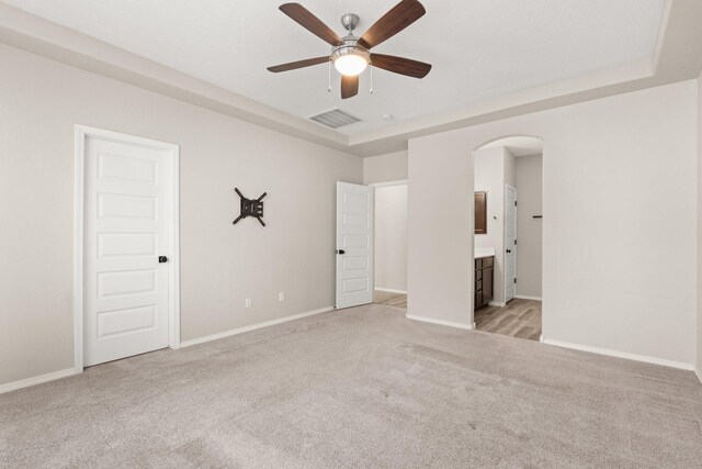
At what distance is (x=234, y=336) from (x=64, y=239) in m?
1.96

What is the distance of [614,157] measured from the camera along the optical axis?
3.44 m

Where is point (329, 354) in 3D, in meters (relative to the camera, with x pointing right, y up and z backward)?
(-0.22, -1.22, -3.47)

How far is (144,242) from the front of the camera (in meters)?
3.46

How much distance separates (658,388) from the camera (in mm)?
2699

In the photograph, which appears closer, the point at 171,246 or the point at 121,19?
the point at 121,19

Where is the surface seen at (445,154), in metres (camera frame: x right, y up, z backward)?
(1.30, 1.09, -4.64)

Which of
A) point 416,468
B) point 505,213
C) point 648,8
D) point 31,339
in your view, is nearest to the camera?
point 416,468

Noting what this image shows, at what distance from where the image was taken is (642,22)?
2.47 m

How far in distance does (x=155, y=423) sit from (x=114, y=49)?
295cm

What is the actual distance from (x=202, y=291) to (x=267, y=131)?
87.4 inches

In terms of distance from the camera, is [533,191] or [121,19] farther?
[533,191]

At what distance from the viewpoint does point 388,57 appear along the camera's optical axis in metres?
2.43

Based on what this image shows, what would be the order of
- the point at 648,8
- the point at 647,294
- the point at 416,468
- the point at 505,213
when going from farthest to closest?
the point at 505,213 > the point at 647,294 > the point at 648,8 > the point at 416,468

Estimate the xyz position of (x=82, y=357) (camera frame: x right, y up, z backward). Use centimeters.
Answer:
(-238, -109, -302)

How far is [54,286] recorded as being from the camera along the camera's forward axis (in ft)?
9.38

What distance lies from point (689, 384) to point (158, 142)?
5254mm

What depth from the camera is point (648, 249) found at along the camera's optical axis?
3.26 metres

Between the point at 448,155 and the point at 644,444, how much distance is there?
352 centimetres

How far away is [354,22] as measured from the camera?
8.07 ft

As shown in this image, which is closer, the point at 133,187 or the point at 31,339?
the point at 31,339

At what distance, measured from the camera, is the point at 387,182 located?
19.3 feet

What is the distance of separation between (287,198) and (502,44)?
314 cm
